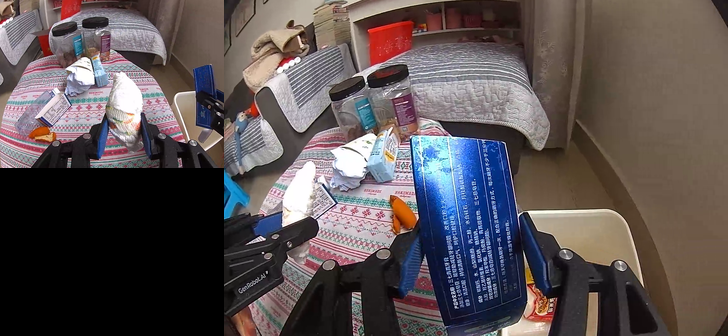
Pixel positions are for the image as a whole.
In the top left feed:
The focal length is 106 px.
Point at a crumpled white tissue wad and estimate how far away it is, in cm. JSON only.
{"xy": [125, 104], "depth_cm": 10.0}
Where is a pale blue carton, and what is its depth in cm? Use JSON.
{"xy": [99, 71], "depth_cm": 28.5}
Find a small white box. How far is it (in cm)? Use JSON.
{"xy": [54, 109], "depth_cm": 21.4}
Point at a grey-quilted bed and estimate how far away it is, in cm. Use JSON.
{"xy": [126, 28], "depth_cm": 41.5}
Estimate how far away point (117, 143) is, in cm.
22.5
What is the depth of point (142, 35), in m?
0.432
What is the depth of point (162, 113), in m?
0.285
